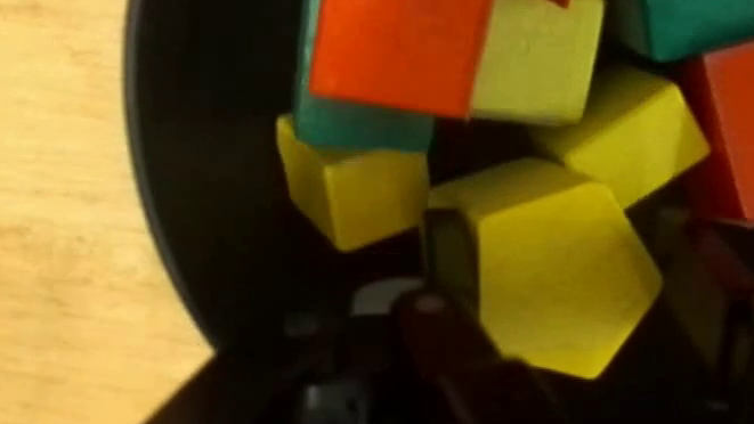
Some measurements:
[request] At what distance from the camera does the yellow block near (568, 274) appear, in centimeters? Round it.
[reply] I'd say 16 cm.
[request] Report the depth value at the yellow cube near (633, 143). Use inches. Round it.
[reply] Depth: 7 in.
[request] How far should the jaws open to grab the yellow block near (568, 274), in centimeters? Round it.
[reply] About 3 cm.
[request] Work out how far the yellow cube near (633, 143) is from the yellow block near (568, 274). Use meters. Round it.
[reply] About 0.03 m apart.
